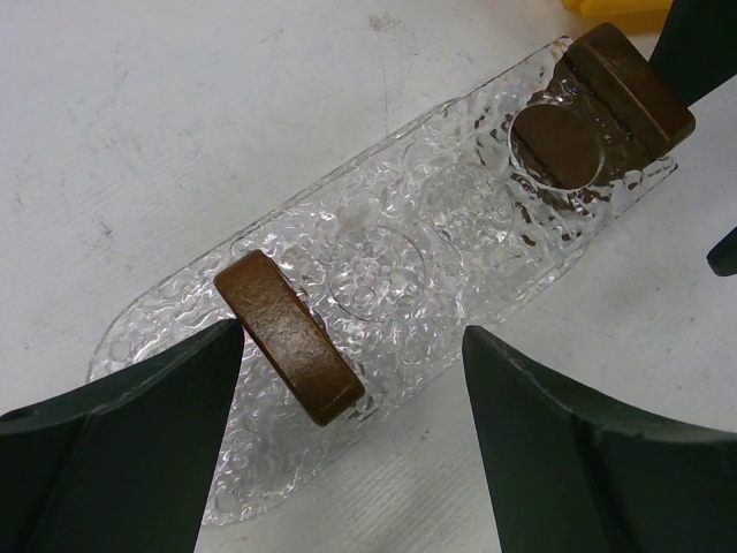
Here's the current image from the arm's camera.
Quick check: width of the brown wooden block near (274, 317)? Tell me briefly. The width of the brown wooden block near (274, 317) is 1.9 centimetres.
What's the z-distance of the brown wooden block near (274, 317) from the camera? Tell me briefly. The distance between the lens and the brown wooden block near (274, 317) is 14.4 centimetres.
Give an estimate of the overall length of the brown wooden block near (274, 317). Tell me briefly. From one end to the other, the brown wooden block near (274, 317) is roughly 5.8 centimetres.
